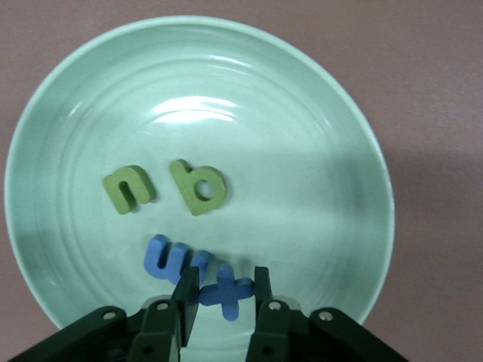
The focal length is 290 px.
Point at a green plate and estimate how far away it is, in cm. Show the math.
Location: (362, 151)
Endpoints: (5, 173), (387, 168)
Size in pixels = √((387 - 5)² + (173 - 168)²) = 382 px
Physical size ≈ 18.7 cm
Distance = focal length · physical size / size in pixels = 290 · 18.7 / 382 = 14.2 cm
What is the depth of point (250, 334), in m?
0.176
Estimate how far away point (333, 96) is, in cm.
12.8
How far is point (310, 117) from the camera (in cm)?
14.5
